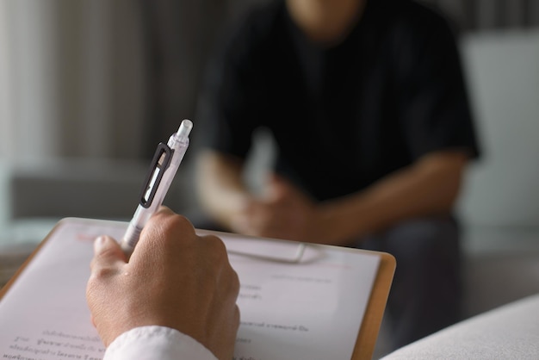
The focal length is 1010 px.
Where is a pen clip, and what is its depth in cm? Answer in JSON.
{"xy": [155, 173], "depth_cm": 69.0}
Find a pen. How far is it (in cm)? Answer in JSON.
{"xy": [157, 183], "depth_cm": 68.9}
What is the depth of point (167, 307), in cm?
64.2
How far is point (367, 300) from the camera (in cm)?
69.8
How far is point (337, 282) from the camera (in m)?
0.716
